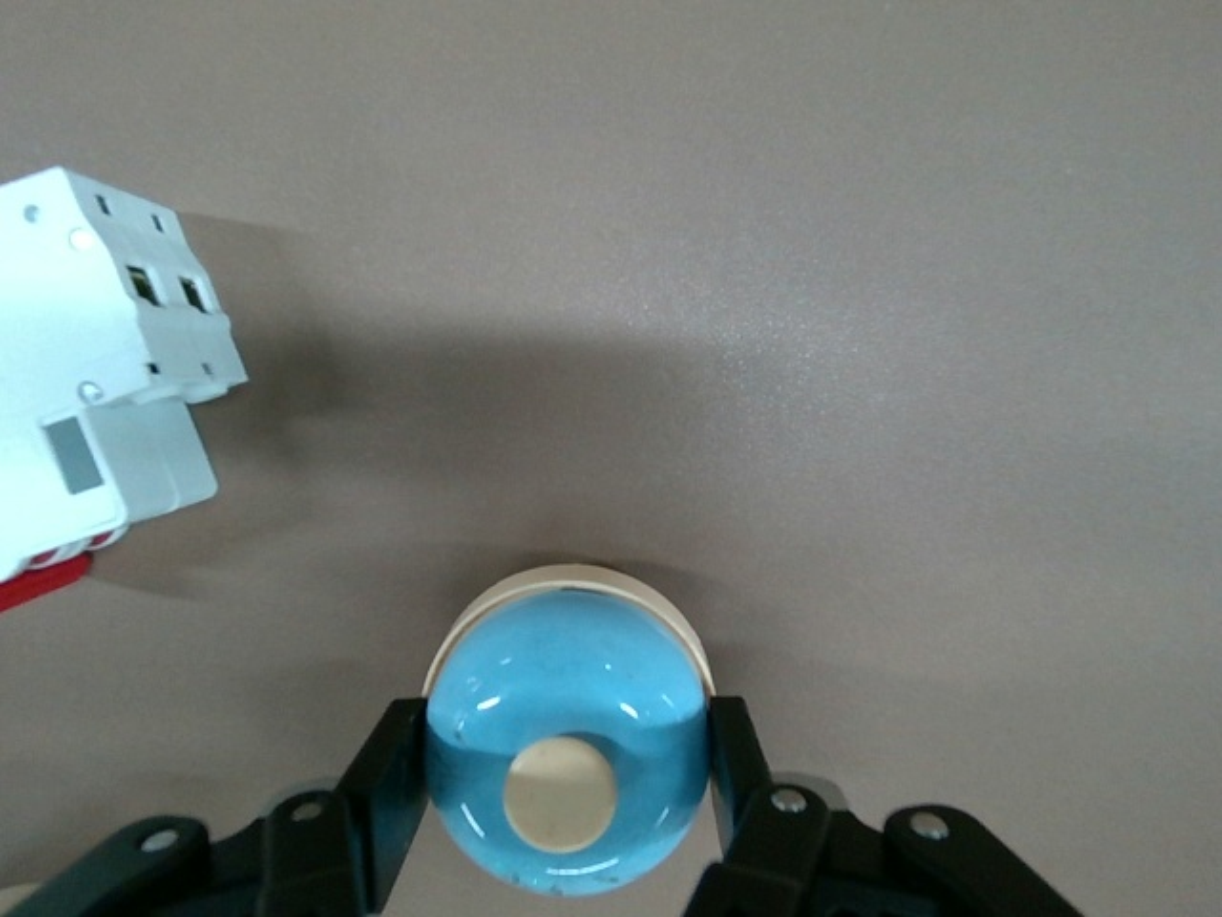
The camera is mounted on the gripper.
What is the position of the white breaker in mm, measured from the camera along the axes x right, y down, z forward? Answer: (-94, -23, 138)
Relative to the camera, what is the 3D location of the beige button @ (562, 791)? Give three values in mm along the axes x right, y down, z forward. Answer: (-9, 57, 126)
